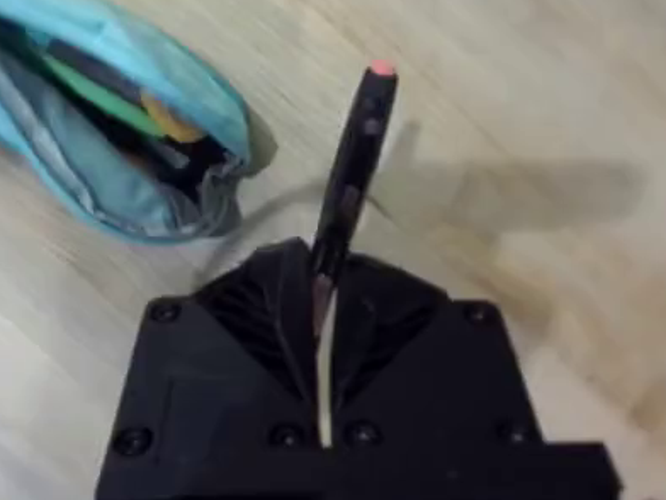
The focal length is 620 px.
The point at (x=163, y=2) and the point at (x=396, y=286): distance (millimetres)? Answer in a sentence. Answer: The point at (x=163, y=2) and the point at (x=396, y=286) sit about 240 millimetres from each other.
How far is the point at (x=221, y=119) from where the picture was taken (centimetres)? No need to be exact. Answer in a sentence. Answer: The estimated depth of the point at (x=221, y=119) from the camera is 27 centimetres.
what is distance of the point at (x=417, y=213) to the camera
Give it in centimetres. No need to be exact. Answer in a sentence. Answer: The point at (x=417, y=213) is at a depth of 34 centimetres.
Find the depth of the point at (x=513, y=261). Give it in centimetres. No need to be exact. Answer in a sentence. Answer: The distance between the lens and the point at (x=513, y=261) is 34 centimetres.
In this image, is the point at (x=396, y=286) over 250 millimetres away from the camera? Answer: No
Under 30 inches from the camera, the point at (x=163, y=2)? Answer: Yes
